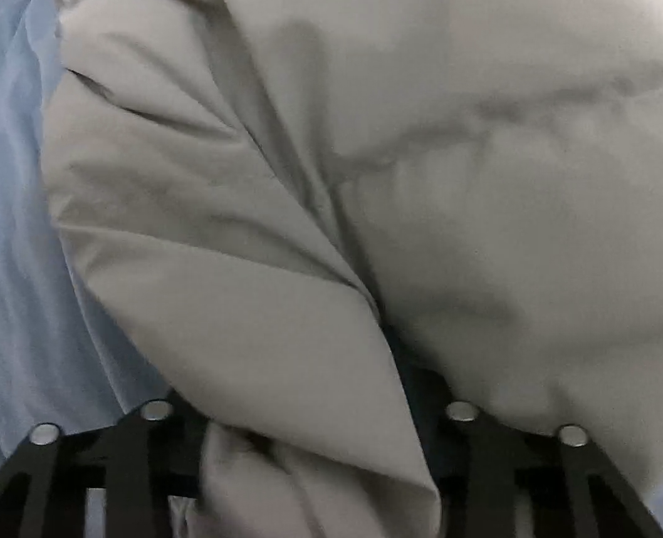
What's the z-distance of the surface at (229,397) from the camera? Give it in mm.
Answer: 74 mm
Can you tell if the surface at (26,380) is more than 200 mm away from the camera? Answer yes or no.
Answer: no
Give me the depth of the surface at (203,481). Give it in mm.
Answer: 65 mm
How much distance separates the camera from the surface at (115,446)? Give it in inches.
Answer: 2.6 in
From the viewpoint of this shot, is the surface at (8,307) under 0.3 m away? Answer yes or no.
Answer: yes
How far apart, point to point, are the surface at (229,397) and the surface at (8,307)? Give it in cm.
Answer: 14.9 cm
